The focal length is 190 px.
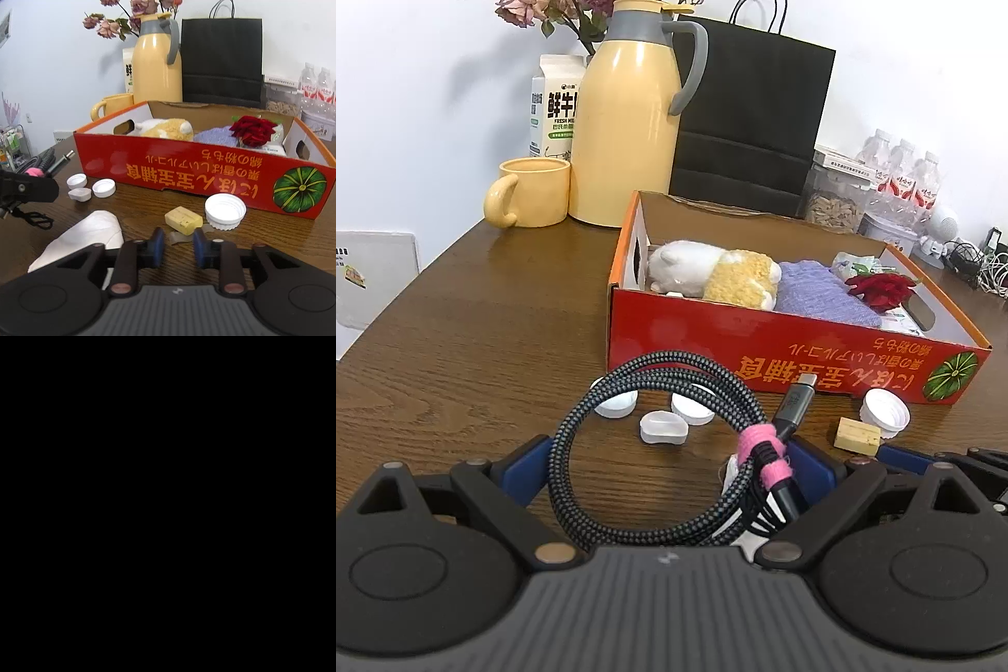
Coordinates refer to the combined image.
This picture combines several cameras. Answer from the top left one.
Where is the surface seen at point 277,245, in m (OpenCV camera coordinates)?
(0.102, 0.070, 0.146)

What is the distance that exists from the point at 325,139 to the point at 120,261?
0.600 m

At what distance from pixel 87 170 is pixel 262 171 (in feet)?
0.748

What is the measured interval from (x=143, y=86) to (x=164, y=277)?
0.455 m

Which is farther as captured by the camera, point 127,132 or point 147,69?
point 147,69

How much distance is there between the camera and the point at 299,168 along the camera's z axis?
149 mm

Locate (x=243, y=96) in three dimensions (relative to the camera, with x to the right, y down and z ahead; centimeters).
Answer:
(21.6, -21.1, 50.1)

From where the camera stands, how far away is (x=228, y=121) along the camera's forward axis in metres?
0.371

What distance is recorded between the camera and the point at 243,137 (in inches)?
8.72

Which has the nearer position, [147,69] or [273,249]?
[273,249]

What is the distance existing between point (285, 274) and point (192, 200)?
6.37 inches

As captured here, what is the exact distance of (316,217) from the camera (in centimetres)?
16.3

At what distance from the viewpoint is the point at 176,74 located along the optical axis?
46.1 centimetres

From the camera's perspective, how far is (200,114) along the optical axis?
0.388m

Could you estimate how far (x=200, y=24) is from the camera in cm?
46.1

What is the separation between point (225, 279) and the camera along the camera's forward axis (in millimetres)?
57

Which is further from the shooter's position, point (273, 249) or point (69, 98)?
point (69, 98)
